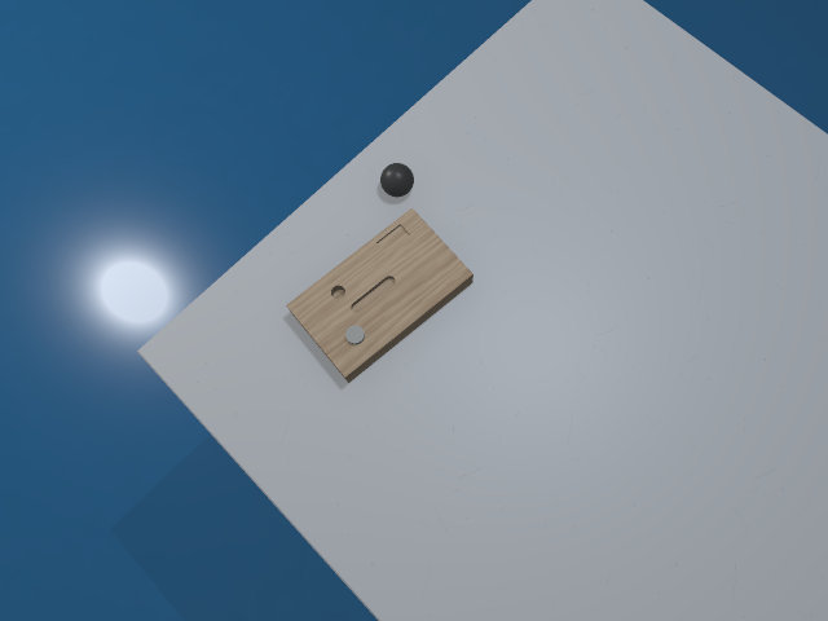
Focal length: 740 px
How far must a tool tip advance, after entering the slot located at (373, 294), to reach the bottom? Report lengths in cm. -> 1.0 cm
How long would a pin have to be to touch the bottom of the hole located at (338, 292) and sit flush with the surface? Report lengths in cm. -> 1.6 cm
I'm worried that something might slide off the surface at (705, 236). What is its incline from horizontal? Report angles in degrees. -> 0°
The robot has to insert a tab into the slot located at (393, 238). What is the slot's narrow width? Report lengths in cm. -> 1.9 cm
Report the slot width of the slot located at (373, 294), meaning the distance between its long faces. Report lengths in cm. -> 1.4 cm
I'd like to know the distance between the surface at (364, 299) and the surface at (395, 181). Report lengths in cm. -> 15.3 cm
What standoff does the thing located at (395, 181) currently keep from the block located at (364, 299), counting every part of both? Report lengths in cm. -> 2.6 cm
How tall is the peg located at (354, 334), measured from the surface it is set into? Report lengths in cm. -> 0.7 cm
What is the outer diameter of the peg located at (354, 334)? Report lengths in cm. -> 2.2 cm
